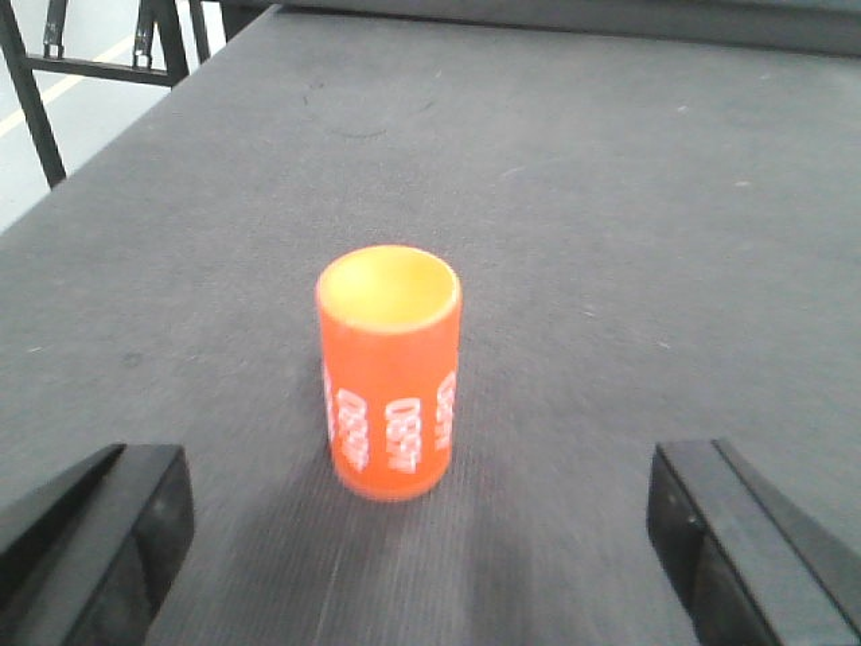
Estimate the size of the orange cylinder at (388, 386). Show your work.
True size ≈ 8.7 cm
Opposite edges: (388, 245), (388, 499)
Size in the image = 499 − 245 = 254 px
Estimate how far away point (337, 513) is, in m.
0.223
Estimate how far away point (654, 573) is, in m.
0.216
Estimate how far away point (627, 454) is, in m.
0.252
